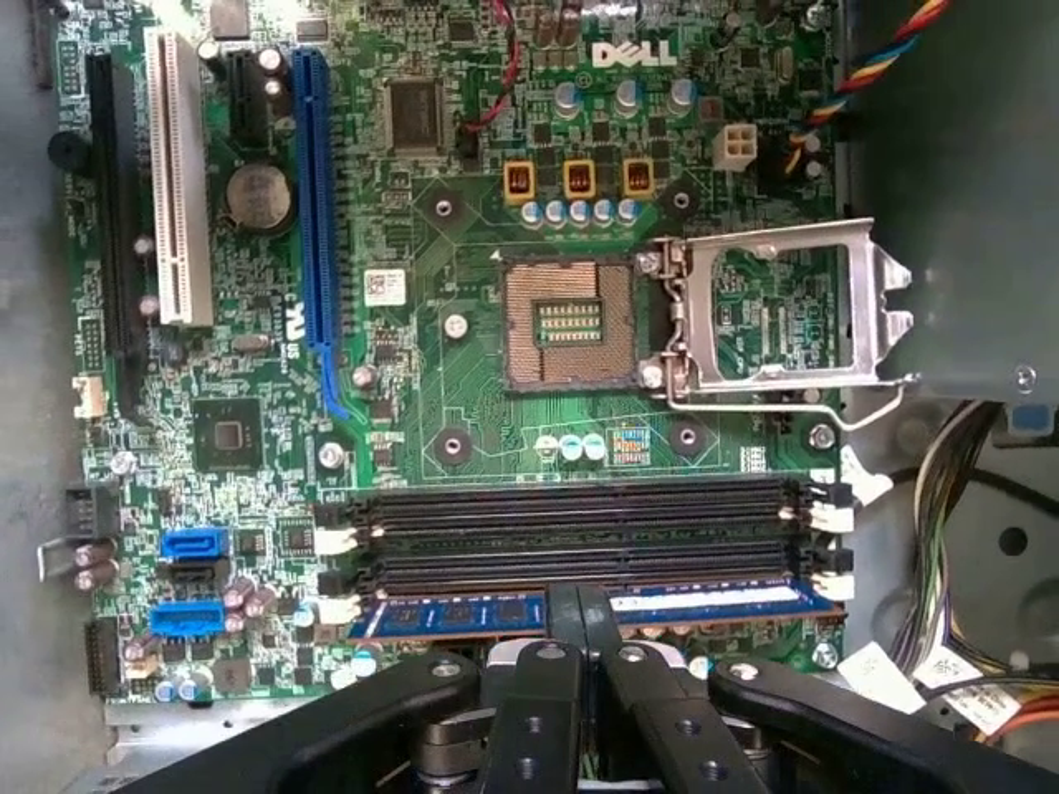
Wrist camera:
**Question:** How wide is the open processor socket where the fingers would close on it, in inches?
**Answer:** 1.6 inches

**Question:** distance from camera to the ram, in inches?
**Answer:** 7.5 inches

